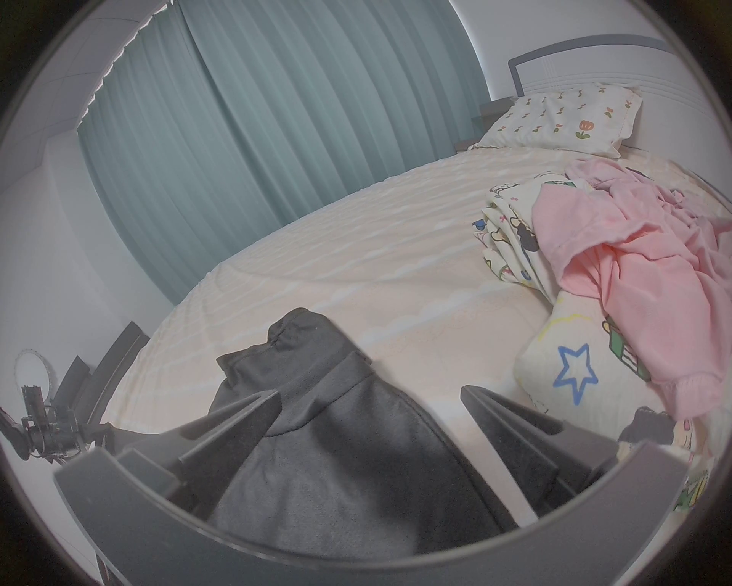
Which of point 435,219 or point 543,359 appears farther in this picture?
point 435,219

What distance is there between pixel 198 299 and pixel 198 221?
1.092 metres

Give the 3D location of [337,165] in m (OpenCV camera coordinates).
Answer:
(-0.174, -0.795, 1.096)

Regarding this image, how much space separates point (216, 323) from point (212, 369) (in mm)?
152

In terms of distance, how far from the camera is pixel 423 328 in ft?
0.501

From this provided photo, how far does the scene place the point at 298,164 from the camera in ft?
3.511

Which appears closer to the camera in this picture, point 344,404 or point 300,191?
point 344,404

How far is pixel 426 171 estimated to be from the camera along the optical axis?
26.07 inches

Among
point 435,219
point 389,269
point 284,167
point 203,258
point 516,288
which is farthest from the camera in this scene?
point 203,258

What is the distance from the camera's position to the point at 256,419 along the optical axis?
0.066 m

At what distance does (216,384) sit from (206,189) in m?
1.577

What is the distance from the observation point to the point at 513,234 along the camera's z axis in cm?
13.7

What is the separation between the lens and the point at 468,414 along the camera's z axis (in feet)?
0.306

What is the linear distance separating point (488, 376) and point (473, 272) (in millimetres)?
105

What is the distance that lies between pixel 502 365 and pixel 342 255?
0.280 meters

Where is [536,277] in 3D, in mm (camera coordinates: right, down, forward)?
(123, -11, 115)

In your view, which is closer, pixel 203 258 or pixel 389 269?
pixel 389 269

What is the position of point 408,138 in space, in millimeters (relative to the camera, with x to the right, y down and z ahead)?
(266, -956, 1021)

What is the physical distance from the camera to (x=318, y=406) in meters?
0.112

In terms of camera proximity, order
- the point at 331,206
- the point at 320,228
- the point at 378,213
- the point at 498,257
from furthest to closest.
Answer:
the point at 331,206 → the point at 320,228 → the point at 378,213 → the point at 498,257

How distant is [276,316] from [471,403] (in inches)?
9.84

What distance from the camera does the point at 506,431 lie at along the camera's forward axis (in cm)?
5.3

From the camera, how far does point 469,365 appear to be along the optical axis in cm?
11.5
